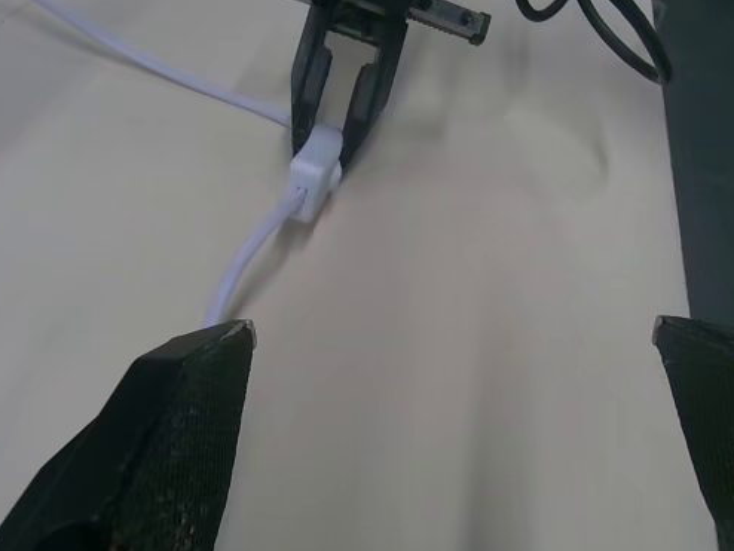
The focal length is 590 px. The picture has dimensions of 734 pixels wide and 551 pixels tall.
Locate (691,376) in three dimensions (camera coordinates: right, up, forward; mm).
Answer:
(49, -15, 85)

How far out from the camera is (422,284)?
0.232 meters

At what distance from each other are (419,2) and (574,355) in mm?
157

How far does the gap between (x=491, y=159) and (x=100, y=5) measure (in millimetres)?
242

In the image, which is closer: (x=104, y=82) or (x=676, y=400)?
(x=676, y=400)

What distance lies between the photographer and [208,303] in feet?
0.704

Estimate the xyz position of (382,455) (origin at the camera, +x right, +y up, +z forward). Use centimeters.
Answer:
(0.5, -5.7, 18.6)

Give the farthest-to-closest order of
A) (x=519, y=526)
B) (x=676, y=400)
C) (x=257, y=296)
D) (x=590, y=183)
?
(x=590, y=183)
(x=257, y=296)
(x=519, y=526)
(x=676, y=400)

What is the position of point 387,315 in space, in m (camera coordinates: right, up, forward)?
(0.008, -0.015, 0.220)

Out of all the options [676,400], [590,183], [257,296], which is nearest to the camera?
[676,400]

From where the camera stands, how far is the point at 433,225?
25.3 cm

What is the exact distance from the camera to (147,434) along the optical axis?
0.066m

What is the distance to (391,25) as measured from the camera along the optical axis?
24.5 centimetres

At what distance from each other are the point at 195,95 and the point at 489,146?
14.8 centimetres

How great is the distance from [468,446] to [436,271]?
0.075m

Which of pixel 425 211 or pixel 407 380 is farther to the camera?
pixel 425 211

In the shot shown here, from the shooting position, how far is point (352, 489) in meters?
0.178

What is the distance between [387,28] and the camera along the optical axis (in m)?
0.246

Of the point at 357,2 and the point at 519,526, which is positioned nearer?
the point at 519,526

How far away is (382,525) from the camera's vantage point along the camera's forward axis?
0.566 ft

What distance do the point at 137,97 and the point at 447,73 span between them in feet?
0.534

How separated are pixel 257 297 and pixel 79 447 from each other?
158mm

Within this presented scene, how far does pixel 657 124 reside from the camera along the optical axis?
321 millimetres
